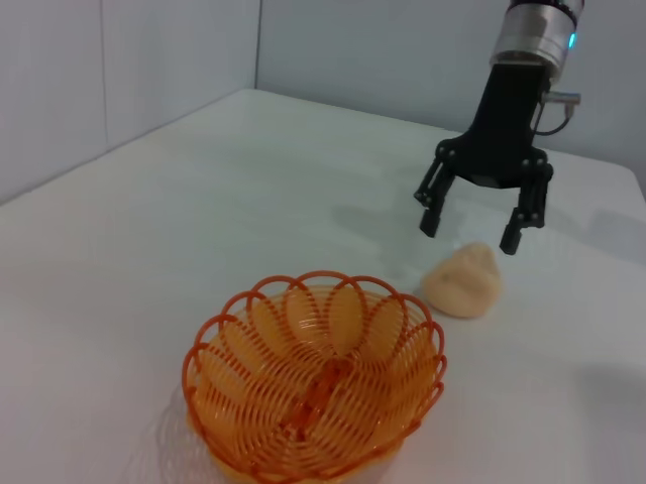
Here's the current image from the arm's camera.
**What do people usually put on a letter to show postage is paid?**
A stamp

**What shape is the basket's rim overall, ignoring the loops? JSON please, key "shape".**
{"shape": "round"}

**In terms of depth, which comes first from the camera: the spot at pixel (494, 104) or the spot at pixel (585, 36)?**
The spot at pixel (494, 104)

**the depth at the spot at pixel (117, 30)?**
About 62.8 centimeters

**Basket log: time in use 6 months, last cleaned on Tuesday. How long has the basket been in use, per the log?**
6 months

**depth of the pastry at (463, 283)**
About 47.6 centimeters

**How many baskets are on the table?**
Just one basket

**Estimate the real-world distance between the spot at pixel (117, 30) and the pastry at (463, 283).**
About 42.8 centimeters

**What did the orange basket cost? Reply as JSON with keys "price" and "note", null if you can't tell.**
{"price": null, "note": "can't tell the price from the photo"}

